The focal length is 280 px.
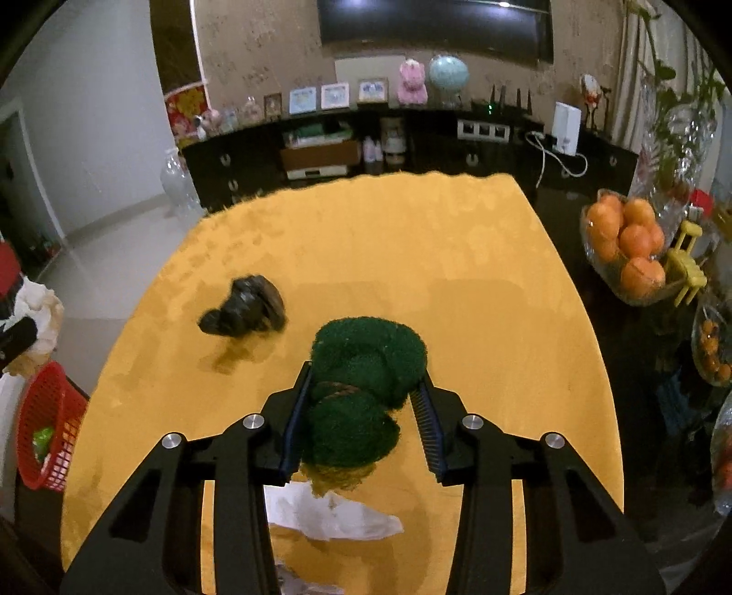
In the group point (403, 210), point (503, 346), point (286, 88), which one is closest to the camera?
point (503, 346)

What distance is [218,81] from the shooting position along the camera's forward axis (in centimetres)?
111.0

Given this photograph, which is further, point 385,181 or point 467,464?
point 385,181

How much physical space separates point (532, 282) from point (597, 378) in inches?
5.04

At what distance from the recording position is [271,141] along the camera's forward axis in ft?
3.474

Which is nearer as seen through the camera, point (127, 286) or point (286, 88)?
point (127, 286)

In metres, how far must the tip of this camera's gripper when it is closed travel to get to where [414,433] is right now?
0.078

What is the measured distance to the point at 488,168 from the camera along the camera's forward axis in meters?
1.015

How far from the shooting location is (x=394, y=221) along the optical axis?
363 mm

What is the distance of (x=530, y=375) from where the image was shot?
0.628 feet

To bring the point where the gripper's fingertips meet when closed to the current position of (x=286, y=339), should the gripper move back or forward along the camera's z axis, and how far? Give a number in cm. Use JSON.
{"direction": "forward", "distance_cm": 11.2}

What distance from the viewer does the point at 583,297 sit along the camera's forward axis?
25.1cm

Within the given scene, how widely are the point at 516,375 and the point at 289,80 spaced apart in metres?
1.683

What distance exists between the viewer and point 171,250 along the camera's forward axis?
1167 mm

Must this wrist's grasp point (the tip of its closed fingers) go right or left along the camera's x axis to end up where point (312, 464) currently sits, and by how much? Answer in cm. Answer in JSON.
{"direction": "left", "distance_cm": 2.0}

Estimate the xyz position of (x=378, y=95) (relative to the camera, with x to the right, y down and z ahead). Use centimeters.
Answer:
(6.0, -85.3, 94.5)

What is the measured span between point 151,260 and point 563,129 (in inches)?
81.23

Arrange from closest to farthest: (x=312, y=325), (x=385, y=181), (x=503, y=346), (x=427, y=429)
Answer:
(x=427, y=429) → (x=503, y=346) → (x=312, y=325) → (x=385, y=181)

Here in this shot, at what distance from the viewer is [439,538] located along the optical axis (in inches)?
4.78

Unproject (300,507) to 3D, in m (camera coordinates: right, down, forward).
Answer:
(-0.037, 0.121, 0.130)

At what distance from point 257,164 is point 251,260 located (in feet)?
3.410

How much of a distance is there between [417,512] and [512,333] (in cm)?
16.5

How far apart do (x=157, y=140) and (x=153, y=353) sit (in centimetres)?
203.6

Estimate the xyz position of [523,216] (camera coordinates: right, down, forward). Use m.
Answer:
(0.235, -0.124, 0.355)

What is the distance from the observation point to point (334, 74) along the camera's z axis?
3.747ft

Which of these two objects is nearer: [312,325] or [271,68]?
[312,325]

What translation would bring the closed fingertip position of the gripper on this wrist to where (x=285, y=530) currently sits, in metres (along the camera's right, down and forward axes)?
(-0.051, 0.110, 0.001)
